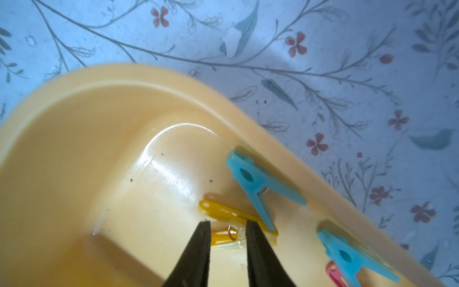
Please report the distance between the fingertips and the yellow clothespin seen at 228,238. 2.7 cm
